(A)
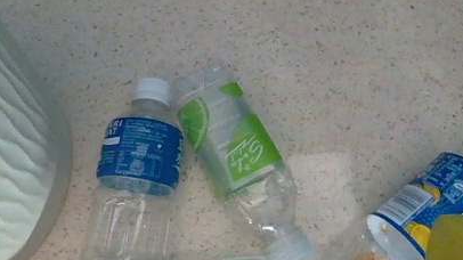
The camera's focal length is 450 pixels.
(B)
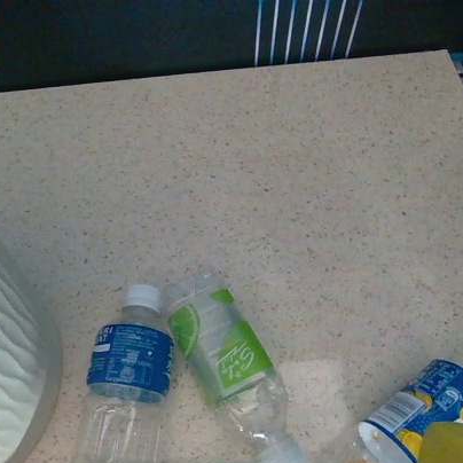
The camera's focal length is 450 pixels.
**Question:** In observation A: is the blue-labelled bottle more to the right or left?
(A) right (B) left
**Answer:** (B) left

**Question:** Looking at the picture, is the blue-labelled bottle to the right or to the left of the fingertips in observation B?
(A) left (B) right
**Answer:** (A) left

